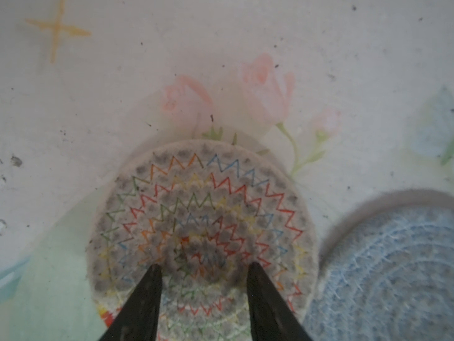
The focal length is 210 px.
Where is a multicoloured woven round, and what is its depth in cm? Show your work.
Position in the image: (202, 210)
Opposite edges: (89, 244), (316, 246)
Apparent span = √((316 - 89)² + (246 - 244)²) = 227 px
Physical span ≈ 10.9 cm
Depth = focal length · physical span / apparent span = 210 · 10.9 / 227 = 10.1 cm
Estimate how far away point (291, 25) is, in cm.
9.7
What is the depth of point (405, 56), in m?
0.097
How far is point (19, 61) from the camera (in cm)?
9.9
